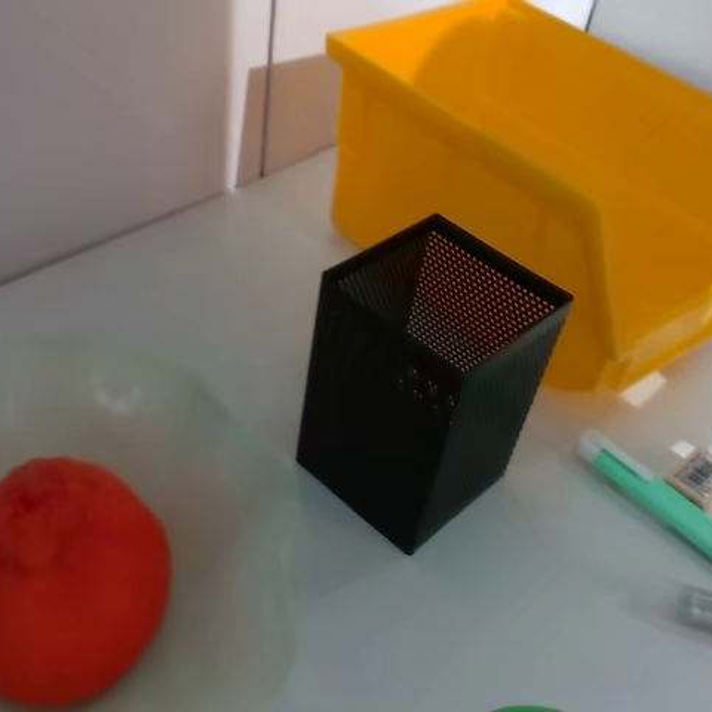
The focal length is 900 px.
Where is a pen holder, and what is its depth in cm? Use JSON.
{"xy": [430, 378], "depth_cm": 32.3}
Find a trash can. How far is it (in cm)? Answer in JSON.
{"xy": [556, 178], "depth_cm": 38.7}
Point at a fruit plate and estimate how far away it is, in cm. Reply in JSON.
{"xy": [223, 444], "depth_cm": 36.6}
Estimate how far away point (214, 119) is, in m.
0.53
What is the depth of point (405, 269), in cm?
38.2
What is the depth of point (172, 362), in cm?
45.4
